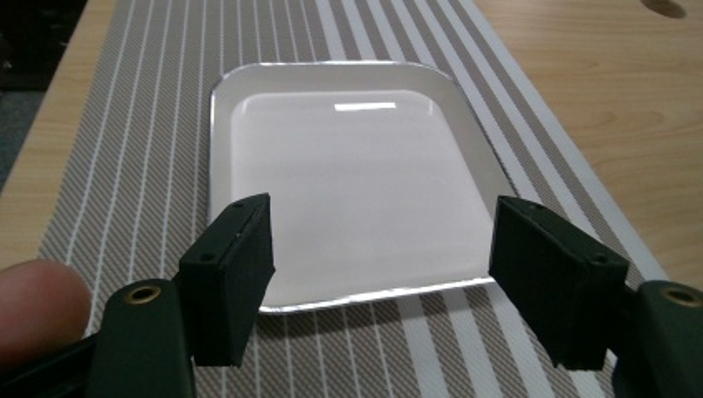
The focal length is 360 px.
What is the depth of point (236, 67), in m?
0.239
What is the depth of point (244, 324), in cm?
7.8
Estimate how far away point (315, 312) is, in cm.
15.6
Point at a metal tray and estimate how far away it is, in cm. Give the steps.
Pixel: (350, 136)
Endpoints: (210, 190), (505, 181)
Size in pixels = √((505 − 210)² + (190 − 181)²) = 295 px
Real size ≈ 16.3 cm
Distance from the camera = focal length × real size ÷ size in pixels = 360 × 16.3 ÷ 295 = 19.9 cm
